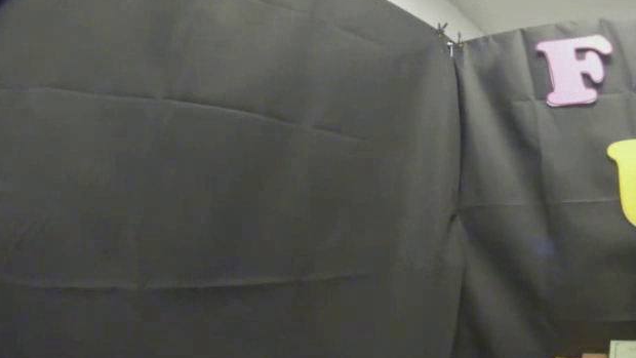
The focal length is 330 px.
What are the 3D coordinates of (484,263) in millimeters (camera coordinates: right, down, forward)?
(534, 307, 924)

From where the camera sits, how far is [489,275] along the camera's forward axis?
0.904m

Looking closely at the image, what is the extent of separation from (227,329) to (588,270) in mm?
966

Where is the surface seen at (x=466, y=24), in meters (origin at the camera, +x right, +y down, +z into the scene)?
(1.147, -1.575, 2.329)

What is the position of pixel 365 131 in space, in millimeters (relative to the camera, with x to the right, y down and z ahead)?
(126, -148, 881)

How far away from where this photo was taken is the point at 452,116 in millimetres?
1111

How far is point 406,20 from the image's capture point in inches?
43.80

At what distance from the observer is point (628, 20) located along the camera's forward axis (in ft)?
2.148

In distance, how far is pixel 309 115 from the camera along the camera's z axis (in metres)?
0.780

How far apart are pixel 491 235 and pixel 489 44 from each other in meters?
0.901

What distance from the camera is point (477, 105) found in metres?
1.091

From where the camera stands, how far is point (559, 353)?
2.182 ft

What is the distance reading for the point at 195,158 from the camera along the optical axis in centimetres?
60.5

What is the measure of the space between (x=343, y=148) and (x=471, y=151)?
52.1 centimetres

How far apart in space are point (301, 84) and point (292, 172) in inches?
9.93

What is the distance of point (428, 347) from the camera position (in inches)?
32.86

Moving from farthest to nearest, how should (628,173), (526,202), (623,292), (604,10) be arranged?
(604,10) → (526,202) → (628,173) → (623,292)

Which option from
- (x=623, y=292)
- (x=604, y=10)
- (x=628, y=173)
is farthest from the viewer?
(x=604, y=10)

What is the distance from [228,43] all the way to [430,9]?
192.5cm

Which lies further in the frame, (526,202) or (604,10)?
(604,10)

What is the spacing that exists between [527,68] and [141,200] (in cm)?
127.0

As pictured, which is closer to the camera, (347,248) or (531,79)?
(347,248)

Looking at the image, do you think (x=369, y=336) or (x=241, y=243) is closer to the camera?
(x=241, y=243)
